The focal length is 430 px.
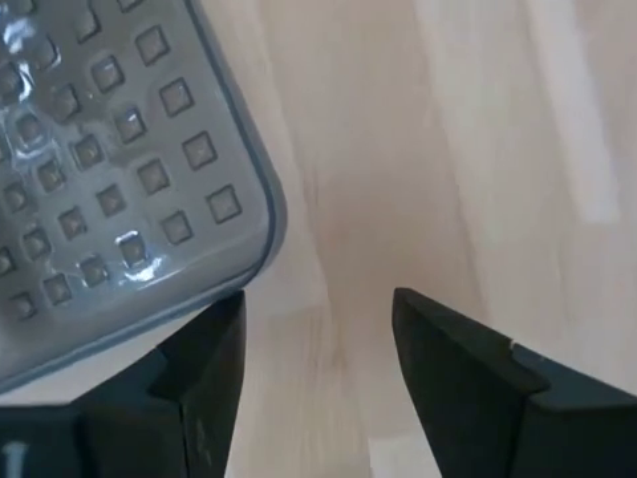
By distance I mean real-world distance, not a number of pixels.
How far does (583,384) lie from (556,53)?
9.6cm

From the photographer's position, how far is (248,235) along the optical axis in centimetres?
11.1

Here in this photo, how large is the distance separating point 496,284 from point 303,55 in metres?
0.086

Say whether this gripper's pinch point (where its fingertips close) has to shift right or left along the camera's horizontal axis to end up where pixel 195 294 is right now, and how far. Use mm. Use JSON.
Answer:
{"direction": "left", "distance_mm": 37}

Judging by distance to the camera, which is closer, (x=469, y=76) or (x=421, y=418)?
(x=421, y=418)

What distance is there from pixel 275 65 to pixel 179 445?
10.3 centimetres

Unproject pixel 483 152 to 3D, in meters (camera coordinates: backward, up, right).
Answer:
(-0.123, 0.024, 0.046)

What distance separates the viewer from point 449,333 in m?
0.080

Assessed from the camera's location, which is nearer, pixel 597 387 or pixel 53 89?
pixel 597 387

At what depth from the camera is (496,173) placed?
0.402ft

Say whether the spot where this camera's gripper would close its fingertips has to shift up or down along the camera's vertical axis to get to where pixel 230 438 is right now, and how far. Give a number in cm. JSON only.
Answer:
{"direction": "down", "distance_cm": 2.2}

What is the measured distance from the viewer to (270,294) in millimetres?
124

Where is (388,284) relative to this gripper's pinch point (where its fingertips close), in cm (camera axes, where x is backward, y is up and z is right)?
(-1.6, 0.6, 1.7)

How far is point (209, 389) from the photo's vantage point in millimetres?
72

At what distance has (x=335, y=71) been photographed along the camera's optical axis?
0.405 ft

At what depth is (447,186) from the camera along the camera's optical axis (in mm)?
124

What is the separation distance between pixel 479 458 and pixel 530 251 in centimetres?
6.9

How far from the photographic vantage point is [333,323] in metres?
0.126

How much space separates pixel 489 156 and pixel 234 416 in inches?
3.75

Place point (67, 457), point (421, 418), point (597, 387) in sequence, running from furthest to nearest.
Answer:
1. point (421, 418)
2. point (597, 387)
3. point (67, 457)

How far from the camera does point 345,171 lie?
4.91 inches

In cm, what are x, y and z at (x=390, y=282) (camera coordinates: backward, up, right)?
(-12.5, -1.3, 2.1)

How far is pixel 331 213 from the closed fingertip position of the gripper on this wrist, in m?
0.031

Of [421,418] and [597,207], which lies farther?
[597,207]

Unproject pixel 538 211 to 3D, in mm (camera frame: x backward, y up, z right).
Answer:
(-123, 8, 61)

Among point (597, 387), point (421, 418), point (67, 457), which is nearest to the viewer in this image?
point (67, 457)

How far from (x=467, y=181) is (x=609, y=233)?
0.041 metres
